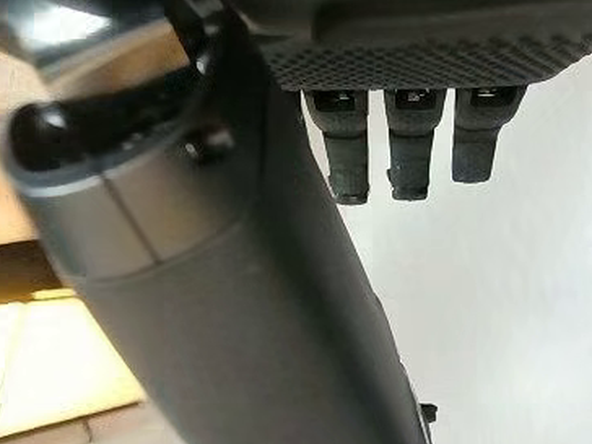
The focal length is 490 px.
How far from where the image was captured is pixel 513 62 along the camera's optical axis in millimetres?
73

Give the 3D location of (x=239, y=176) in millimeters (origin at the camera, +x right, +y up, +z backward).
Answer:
(-6, 5, -56)

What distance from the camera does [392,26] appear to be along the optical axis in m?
0.07

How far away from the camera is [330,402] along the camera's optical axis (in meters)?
0.07

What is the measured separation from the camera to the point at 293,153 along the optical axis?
64 millimetres

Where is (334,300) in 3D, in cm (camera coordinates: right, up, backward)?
(0.5, -1.1, -6.8)

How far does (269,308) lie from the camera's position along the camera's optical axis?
63 mm

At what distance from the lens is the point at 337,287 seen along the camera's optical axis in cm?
6.9

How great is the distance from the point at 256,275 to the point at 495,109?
9.4 cm

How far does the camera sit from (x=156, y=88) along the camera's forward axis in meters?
0.06

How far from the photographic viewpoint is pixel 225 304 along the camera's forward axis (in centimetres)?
6.2

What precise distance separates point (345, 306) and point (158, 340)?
0.084ft

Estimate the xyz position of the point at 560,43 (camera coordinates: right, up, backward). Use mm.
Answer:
(36, 24, -66)

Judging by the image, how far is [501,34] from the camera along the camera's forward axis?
0.06 meters

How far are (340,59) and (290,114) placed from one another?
0.02 meters

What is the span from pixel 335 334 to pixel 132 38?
4.3 cm

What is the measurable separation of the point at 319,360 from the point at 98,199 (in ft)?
0.11
